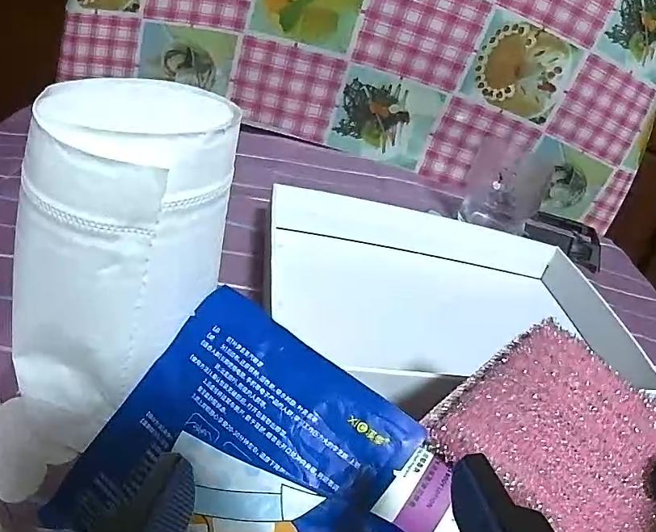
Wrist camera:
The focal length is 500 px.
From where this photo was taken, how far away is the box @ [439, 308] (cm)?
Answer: 35.3 centimetres
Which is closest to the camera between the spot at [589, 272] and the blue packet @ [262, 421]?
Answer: the blue packet @ [262, 421]
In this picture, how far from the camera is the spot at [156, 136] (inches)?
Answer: 5.5 inches
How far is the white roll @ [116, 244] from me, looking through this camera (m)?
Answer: 0.151 metres
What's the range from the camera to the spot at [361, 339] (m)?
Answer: 0.301 metres
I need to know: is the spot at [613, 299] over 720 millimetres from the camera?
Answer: no
